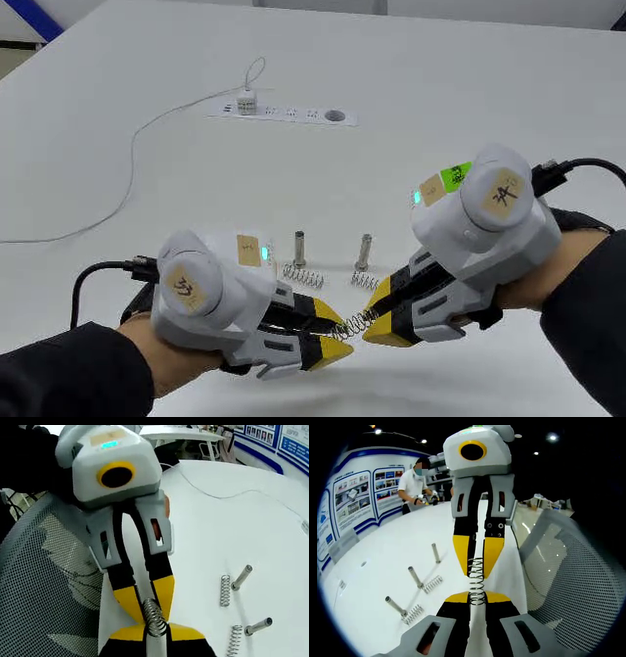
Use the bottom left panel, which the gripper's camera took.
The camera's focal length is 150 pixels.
- From the camera, how far is the spring at x=155, y=623, in inches? Answer in a sentence.
- It's about 4.5 inches away.
- From the camera, how far is the white table at x=269, y=533, in inches? Answer in a sentence.
- It's about 12.0 inches away.
- From the camera, how far is the spot at x=160, y=586, in inches? Answer in a sentence.
- It's about 5.2 inches away.
- From the camera, how far is the spot at x=160, y=539, in inches? Answer in a sentence.
- It's about 5.9 inches away.
- From the camera, how far is the spot at x=238, y=528, in inches? Answer in a sentence.
- It's about 12.7 inches away.
- From the camera, how far is the spot at x=194, y=457, in inches? Answer in a sentence.
- It's about 86.9 inches away.
- which one is more distant the spot at x=66, y=465 or the spot at x=119, y=610
Answer in a sentence.
- It's the spot at x=119, y=610.
